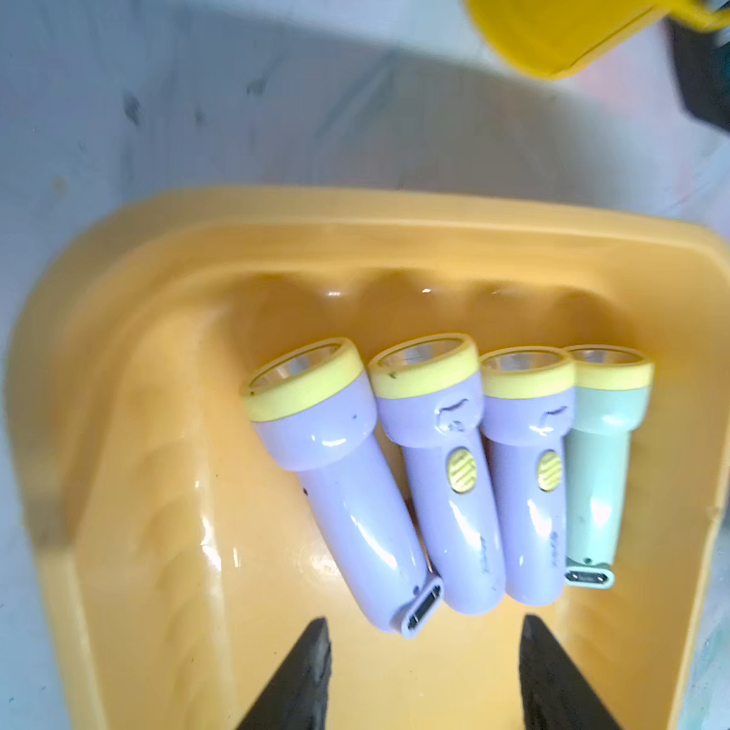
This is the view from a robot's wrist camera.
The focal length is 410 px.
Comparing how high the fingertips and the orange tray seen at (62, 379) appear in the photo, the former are lower.
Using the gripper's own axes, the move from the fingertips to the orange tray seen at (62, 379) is 8.3 centimeters left, 4.8 centimeters up and 2.3 centimeters forward.
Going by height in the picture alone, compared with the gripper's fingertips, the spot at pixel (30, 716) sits lower.
